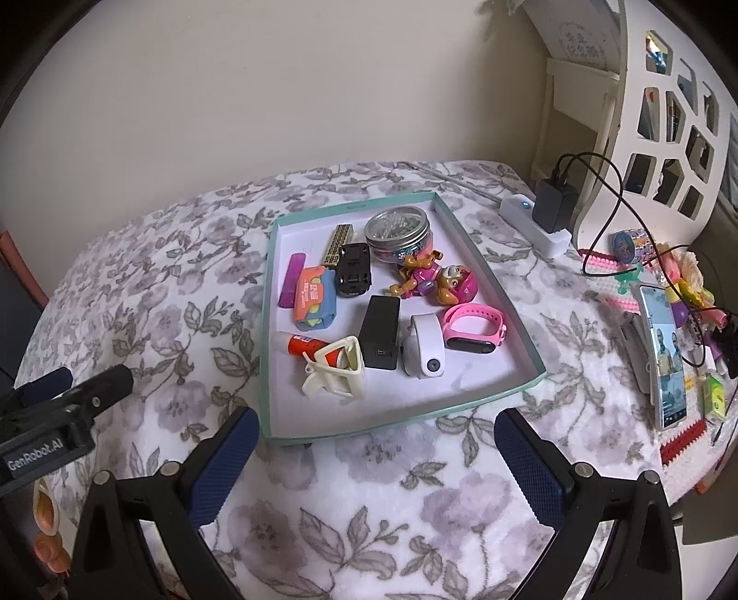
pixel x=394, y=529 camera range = 16.7cm.
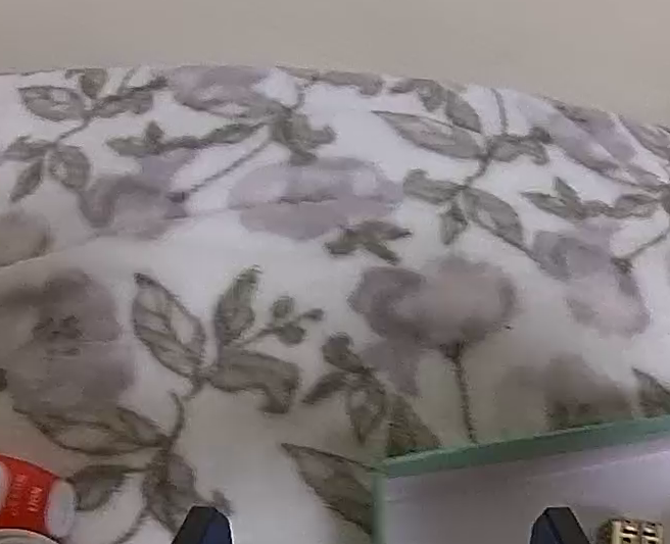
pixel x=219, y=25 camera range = 34.2cm.
